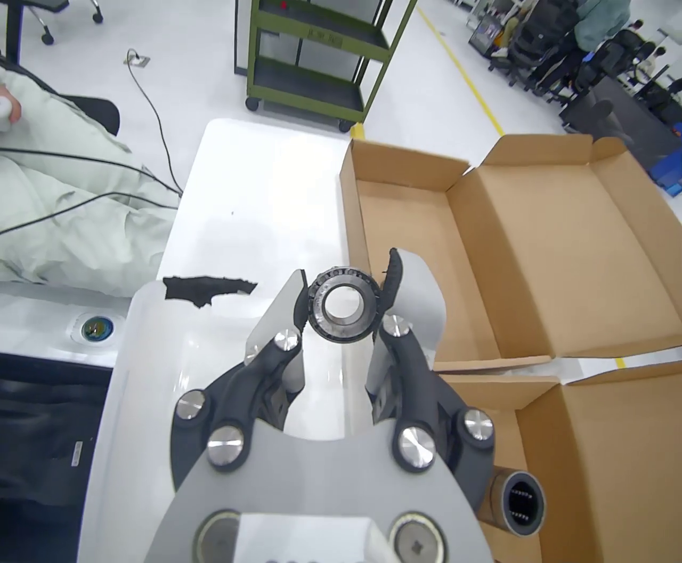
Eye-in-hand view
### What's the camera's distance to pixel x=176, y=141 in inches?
43.2 in, roughly.

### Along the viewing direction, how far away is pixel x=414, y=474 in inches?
Its depth is about 2.0 in.

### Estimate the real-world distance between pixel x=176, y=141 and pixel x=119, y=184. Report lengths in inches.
About 31.8 in, straight-line.

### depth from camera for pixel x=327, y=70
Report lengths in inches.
That's 55.9 in.

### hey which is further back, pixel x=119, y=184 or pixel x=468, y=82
That would be pixel x=468, y=82.

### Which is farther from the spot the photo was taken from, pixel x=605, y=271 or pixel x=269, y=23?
Pixel x=269, y=23 is further away.

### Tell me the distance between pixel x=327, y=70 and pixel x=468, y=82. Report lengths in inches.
Estimated: 66.5 in.

